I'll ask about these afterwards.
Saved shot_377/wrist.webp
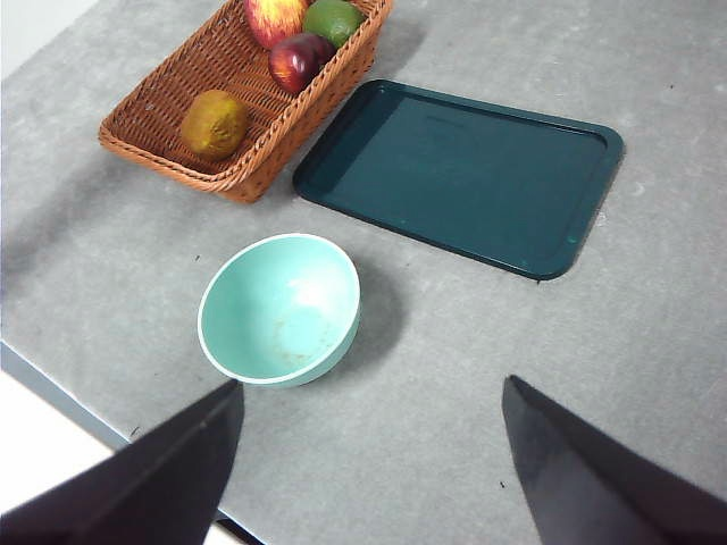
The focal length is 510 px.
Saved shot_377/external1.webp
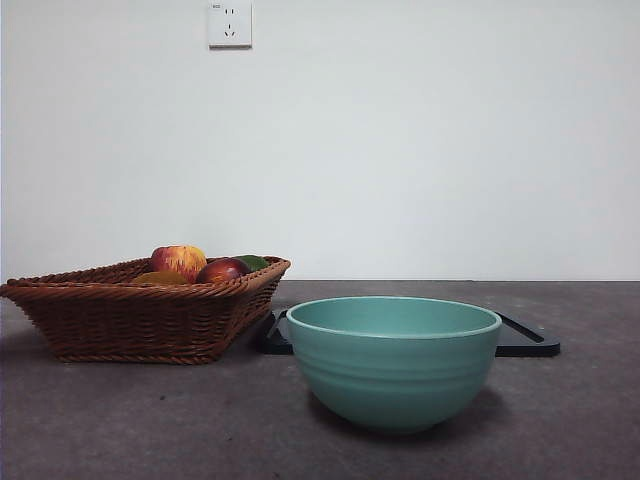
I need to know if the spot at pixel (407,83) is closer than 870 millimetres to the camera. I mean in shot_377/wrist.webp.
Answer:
yes
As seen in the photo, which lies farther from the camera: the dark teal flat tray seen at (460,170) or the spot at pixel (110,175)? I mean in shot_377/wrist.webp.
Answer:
the spot at pixel (110,175)
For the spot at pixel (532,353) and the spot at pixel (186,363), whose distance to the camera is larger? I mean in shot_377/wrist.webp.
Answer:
the spot at pixel (186,363)
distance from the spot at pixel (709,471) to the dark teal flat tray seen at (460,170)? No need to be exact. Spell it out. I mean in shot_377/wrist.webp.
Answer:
two hundred eighty-six millimetres
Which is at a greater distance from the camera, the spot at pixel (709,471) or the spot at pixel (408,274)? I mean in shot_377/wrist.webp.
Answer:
the spot at pixel (408,274)
